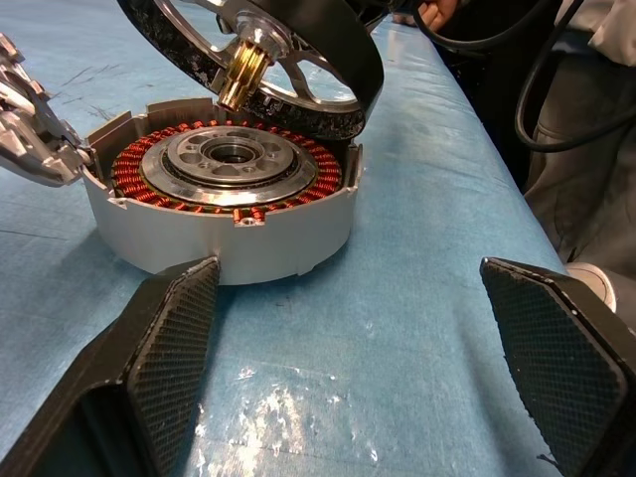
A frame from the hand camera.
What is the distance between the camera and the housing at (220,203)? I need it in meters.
0.111 meters
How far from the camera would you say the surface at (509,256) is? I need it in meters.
0.157 meters
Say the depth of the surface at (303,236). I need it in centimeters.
11.5 centimeters
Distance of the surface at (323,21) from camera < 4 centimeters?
no
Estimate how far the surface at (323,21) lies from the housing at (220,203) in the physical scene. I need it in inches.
2.1 inches
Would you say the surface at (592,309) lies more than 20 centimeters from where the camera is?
no
